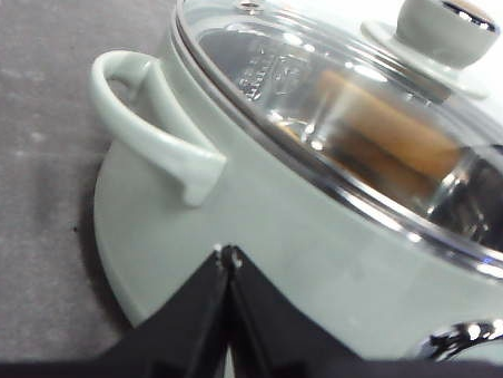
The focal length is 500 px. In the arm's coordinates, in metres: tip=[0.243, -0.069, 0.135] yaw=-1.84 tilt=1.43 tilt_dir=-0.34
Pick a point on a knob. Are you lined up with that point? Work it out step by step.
Knob: pixel (442, 21)
Where the gripper would land, going straight down: below the picture
Offset right in the picture ≈ 0.076 m
Offset up in the picture ≈ 0.127 m
Picture right, in the arm's axes = (cos(yaw), sin(yaw)) = (cos(-1.84), sin(-1.84)) = (-0.266, -0.964)
Picture up, in the arm's axes = (-sin(yaw), cos(yaw)) = (0.964, -0.266)
Move = offset right × picture right + offset up × picture up = 0.076 × (-0.266, -0.964) + 0.127 × (0.964, -0.266) = (0.102, -0.107) m
New position = tip + move = (0.243, -0.069) + (0.102, -0.107) = (0.345, -0.176) m
Length of the move = √(0.102² + (-0.107)²) = 0.148 m
Lined up (within 0.02 m)? 0.148 ≥ 0.02, so no
